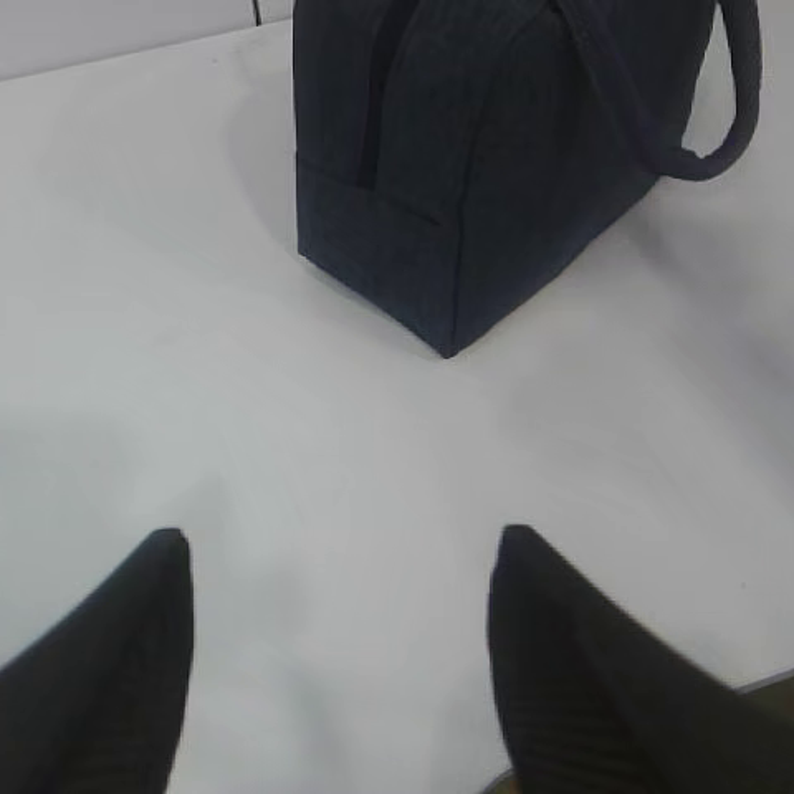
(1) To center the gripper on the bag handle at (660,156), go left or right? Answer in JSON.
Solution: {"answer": "right"}
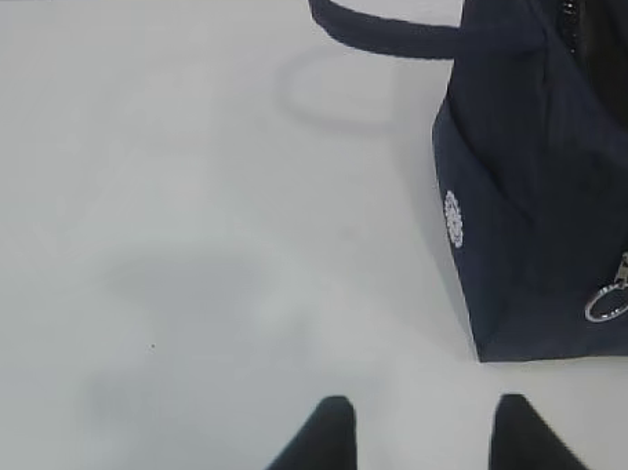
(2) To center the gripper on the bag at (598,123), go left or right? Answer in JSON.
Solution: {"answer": "right"}
